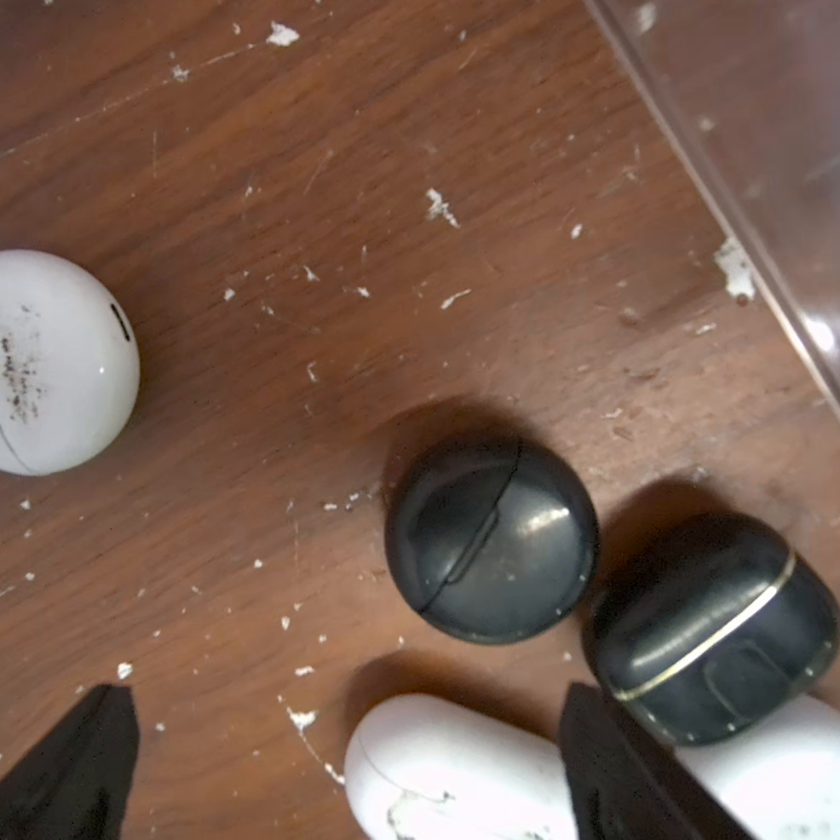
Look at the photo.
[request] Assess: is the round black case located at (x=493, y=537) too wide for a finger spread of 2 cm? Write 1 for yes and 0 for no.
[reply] 1
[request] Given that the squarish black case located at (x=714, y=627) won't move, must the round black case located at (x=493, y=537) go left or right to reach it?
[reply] right
